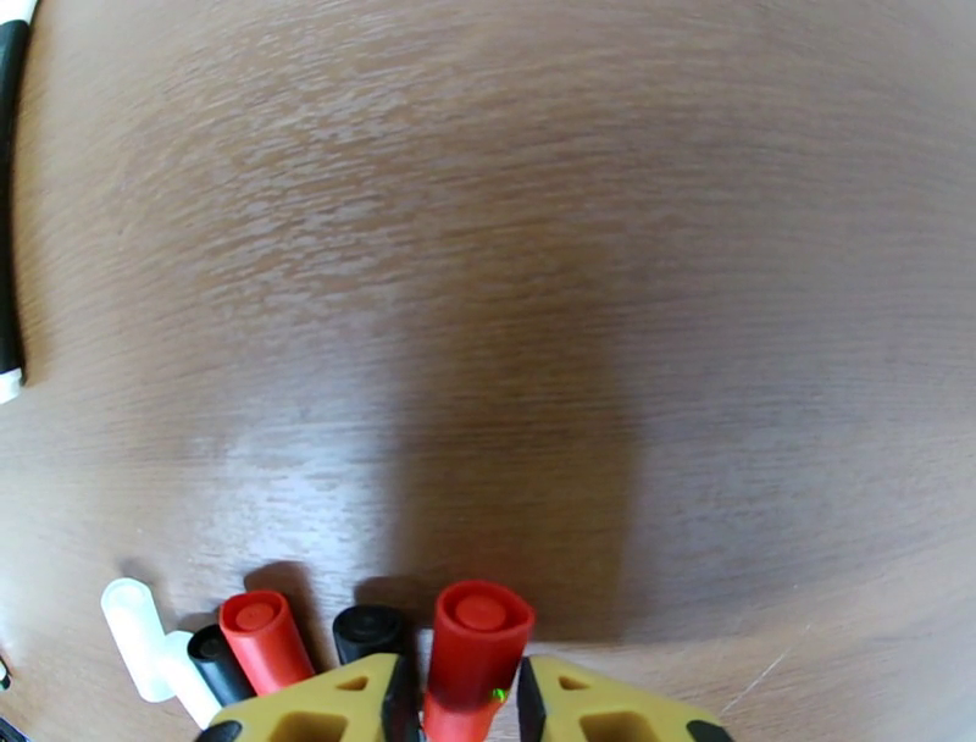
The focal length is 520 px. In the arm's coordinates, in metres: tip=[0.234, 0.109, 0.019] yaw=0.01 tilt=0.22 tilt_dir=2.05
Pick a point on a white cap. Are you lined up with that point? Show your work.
White cap: at (177, 668)
Spot straight below the gripper: (487, 666)
Offset right in the image ~ -0.079 m
Offset up in the image ~ -0.019 m
Image right, in the arm's axes = (cos(yaw), sin(yaw)) = (cos(0.01), sin(0.01)) = (1.000, 0.010)
Image up, in the arm's axes = (-sin(yaw), cos(yaw)) = (-0.010, 1.000)
Move = offset right * image right + offset up * image up = -0.079 * (1.000, 0.010) + (-0.019) * (-0.010, 1.000) = (-0.079, -0.020) m
Goal = tip + move = (0.234, 0.109) + (-0.079, -0.020) = (0.155, 0.089) m
Length of the move = sqrt((-0.079)**2 + (-0.020)**2) = 0.081 m
Lined up (within 0.02 m)? 0.081 >= 0.02, so no
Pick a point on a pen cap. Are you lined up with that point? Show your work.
Pen cap: at (127, 604)
Spot straight below the gripper: (487, 666)
Offset right in the image ~ -0.093 m
Offset up in the image ~ -0.004 m
Image right, in the arm's axes = (cos(yaw), sin(yaw)) = (cos(0.01), sin(0.01)) = (1.000, 0.010)
Image up, in the arm's axes = (-sin(yaw), cos(yaw)) = (-0.010, 1.000)
Move = offset right * image right + offset up * image up = -0.093 * (1.000, 0.010) + (-0.004) * (-0.010, 1.000) = (-0.093, -0.005) m
Goal = tip + move = (0.234, 0.109) + (-0.093, -0.005) = (0.141, 0.104) m
Length of the move = sqrt((-0.093)**2 + (-0.005)**2) = 0.093 m
Lined up (within 0.02 m)? 0.093 >= 0.02, so no
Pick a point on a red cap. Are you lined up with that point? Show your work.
Red cap: at (259, 627)
Spot straight below the gripper: (487, 666)
Offset right in the image ~ -0.047 m
Offset up in the image ~ 0.003 m
Image right, in the arm's axes = (cos(yaw), sin(yaw)) = (cos(0.01), sin(0.01)) = (1.000, 0.010)
Image up, in the arm's axes = (-sin(yaw), cos(yaw)) = (-0.010, 1.000)
Move = offset right * image right + offset up * image up = -0.047 * (1.000, 0.010) + 0.003 * (-0.010, 1.000) = (-0.047, 0.003) m
Goal = tip + move = (0.234, 0.109) + (-0.047, 0.003) = (0.187, 0.112) m
Length of the move = sqrt((-0.047)**2 + 0.003**2) = 0.047 m
Lined up (within 0.02 m)? 0.047 >= 0.02, so no
